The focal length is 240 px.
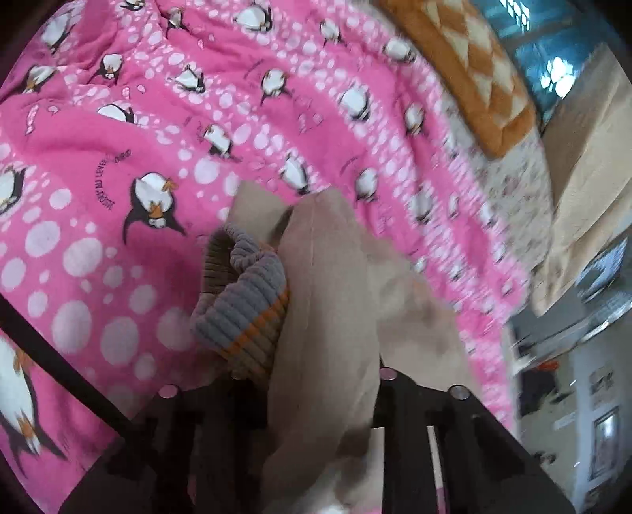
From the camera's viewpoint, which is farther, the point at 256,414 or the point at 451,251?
the point at 451,251

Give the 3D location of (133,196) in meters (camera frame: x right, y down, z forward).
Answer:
(-0.100, -0.038, 0.102)

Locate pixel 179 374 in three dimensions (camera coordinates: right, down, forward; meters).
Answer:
(-0.060, 0.048, 0.087)

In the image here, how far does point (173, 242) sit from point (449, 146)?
1.351ft

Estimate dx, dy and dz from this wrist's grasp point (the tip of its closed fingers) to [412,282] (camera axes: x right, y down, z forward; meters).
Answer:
(0.118, -0.014, 0.151)

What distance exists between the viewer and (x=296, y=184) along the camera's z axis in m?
0.276

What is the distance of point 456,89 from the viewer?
0.279m

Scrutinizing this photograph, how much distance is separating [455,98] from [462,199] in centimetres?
19.5

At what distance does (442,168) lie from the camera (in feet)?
1.071

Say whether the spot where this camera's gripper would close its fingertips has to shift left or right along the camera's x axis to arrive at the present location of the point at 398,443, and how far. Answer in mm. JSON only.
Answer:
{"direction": "right", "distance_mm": 23}

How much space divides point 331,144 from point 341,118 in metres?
0.037

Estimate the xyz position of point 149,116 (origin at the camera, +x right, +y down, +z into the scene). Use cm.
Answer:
(-13.9, -12.5, 14.0)

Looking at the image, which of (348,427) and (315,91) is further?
(315,91)

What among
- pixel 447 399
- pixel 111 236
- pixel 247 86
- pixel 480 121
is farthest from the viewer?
pixel 480 121

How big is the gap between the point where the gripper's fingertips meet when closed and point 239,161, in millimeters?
179

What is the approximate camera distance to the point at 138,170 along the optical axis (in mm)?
109

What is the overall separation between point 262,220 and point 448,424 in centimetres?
15.5

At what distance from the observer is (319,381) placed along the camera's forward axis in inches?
2.87

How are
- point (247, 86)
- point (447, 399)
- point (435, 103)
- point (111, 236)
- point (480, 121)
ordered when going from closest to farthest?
point (447, 399) → point (111, 236) → point (247, 86) → point (435, 103) → point (480, 121)

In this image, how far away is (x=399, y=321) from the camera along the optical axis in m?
0.209

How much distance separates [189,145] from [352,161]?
209mm

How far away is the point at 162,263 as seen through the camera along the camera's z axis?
106 mm

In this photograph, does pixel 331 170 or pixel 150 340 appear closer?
pixel 150 340

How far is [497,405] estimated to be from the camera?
0.400 meters

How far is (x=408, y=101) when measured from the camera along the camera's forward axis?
0.278 meters

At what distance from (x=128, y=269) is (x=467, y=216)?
515 millimetres

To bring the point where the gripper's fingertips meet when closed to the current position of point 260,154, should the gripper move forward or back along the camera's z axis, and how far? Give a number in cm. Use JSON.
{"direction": "forward", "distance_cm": 11.2}
